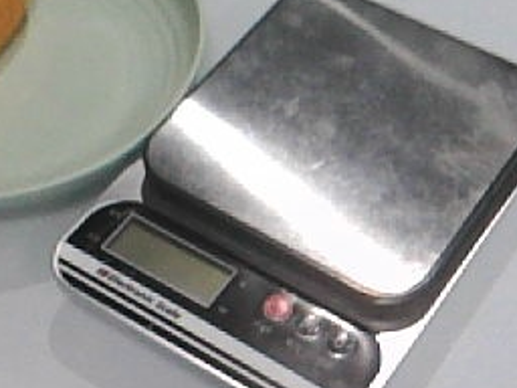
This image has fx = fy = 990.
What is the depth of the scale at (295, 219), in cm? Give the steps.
Actual span ≈ 14.2 cm
Opposite edges: (181, 101), (451, 283)
Apparent span = √((451 - 181)² + (283 - 101)²) = 326 px
Distance from the camera = focal length × actual span / apparent span = 990 × 14.2 / 326 = 43.1 cm
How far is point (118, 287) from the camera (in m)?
0.394
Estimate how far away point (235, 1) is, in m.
0.521
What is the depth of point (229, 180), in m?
0.406
